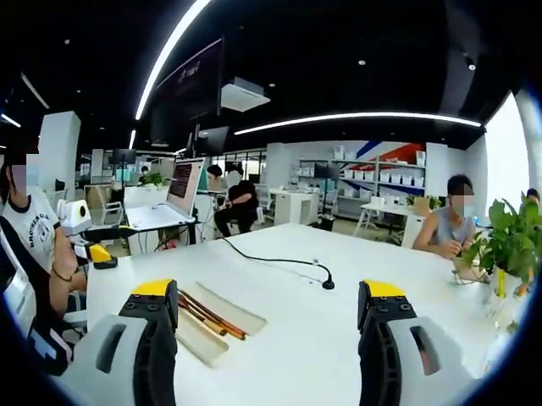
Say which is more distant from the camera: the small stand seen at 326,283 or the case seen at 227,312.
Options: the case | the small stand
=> the small stand
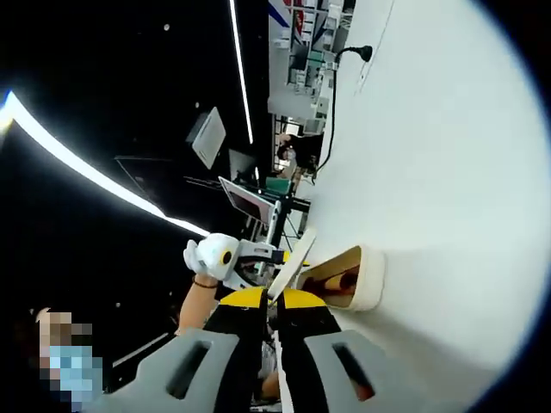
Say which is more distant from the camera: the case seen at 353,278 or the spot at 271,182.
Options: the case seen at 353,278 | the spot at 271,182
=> the spot at 271,182
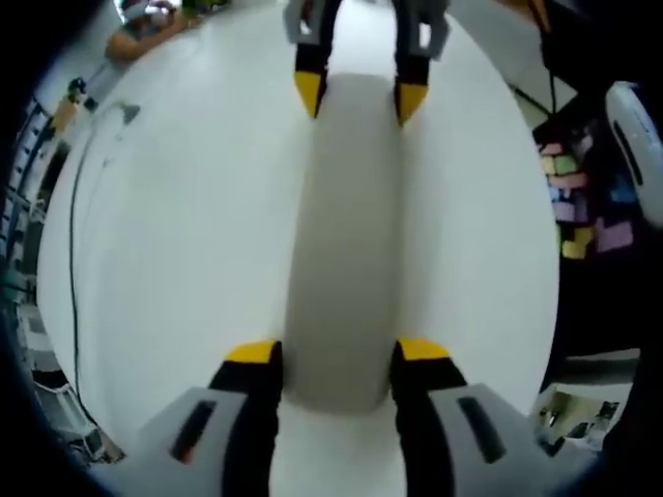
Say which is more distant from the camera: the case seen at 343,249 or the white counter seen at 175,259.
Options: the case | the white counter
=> the white counter
